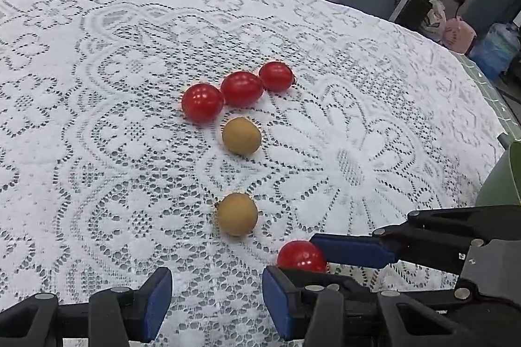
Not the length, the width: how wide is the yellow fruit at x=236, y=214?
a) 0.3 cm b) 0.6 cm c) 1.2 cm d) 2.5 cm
d
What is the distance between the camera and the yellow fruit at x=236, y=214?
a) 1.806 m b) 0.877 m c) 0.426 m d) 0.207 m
d
